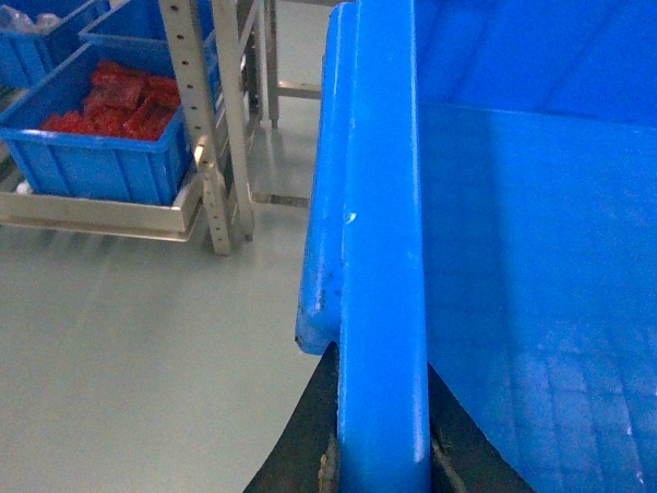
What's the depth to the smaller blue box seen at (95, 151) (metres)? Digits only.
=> 0.894
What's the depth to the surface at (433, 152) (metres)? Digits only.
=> 0.289
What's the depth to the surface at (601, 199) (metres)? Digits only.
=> 0.284
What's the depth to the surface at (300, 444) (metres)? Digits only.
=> 0.068
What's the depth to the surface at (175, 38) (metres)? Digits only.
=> 0.830
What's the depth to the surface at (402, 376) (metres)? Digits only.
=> 0.071
